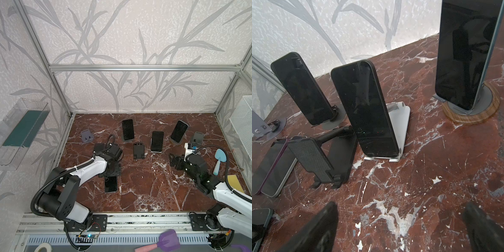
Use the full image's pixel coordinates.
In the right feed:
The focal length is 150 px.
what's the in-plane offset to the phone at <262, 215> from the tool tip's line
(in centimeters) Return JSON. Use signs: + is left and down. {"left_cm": 28.3, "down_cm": 20.7}
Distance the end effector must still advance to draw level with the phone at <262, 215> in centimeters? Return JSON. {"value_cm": 13.3}
